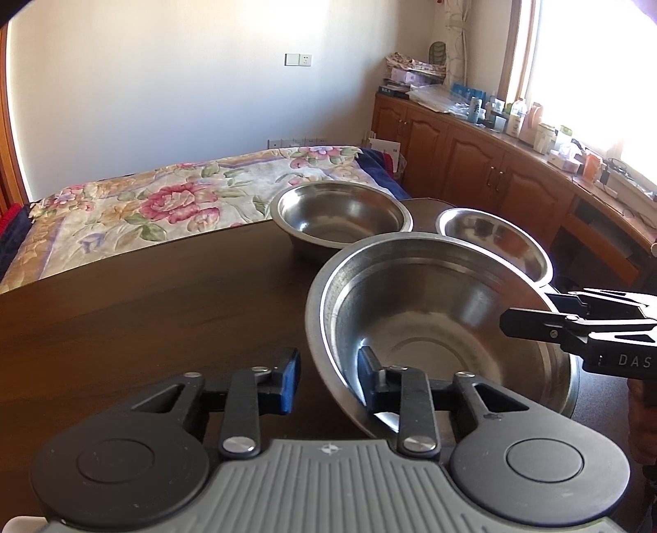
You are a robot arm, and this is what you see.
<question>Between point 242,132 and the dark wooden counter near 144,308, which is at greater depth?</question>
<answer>point 242,132</answer>
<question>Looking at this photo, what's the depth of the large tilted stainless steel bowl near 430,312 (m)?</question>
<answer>0.22</answer>
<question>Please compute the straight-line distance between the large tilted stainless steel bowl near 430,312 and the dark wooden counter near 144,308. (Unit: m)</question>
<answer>0.22</answer>
